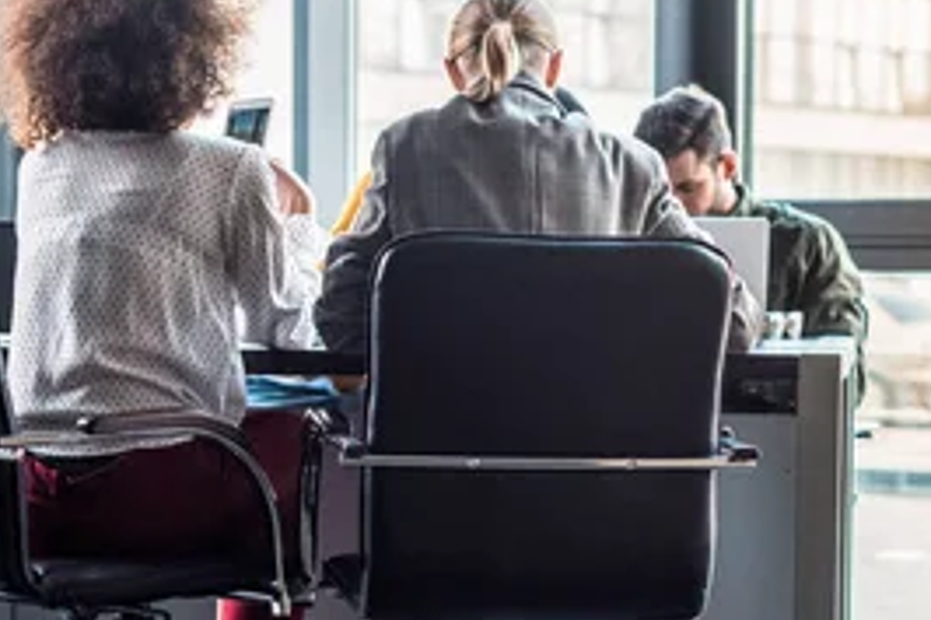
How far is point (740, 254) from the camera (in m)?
3.879
